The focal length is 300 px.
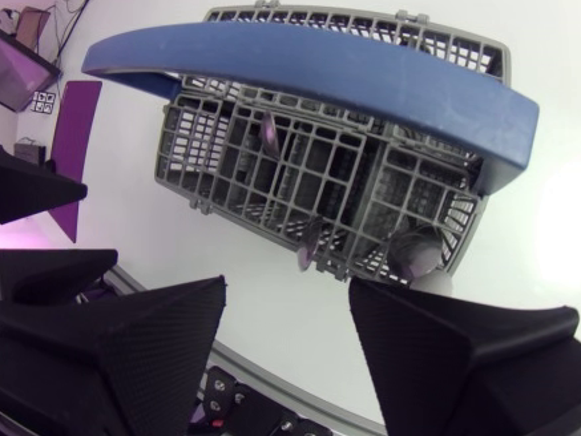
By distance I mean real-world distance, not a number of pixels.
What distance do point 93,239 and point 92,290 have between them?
0.16 metres

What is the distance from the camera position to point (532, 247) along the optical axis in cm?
20.3

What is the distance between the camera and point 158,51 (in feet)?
0.26

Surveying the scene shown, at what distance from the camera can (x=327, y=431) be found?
9.97 inches

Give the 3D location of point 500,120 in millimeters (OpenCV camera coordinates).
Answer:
(43, -20, 49)

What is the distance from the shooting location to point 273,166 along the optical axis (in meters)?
0.18

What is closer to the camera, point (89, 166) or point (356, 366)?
point (356, 366)

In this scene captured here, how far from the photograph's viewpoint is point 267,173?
186mm

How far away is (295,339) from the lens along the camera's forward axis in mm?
311

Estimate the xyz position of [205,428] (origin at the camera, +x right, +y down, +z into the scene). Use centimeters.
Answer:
(-10.8, 27.0, 30.6)

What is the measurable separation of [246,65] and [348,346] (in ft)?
0.93

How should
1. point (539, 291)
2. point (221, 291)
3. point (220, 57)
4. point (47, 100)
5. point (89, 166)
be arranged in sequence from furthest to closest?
point (47, 100) → point (89, 166) → point (539, 291) → point (221, 291) → point (220, 57)

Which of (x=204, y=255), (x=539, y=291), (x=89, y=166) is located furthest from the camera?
(x=89, y=166)

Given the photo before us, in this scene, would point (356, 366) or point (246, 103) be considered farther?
point (356, 366)

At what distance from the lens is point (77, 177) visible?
0.52 metres

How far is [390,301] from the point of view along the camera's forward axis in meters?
0.08

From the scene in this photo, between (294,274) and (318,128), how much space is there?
183 mm

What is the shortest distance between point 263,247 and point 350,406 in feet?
0.67

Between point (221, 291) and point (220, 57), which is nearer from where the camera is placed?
point (220, 57)

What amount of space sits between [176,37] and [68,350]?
0.280 ft

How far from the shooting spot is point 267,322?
32.5 cm

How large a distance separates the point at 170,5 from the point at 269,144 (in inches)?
16.84

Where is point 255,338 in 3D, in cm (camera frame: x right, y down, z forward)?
(-4.0, 14.2, 33.5)
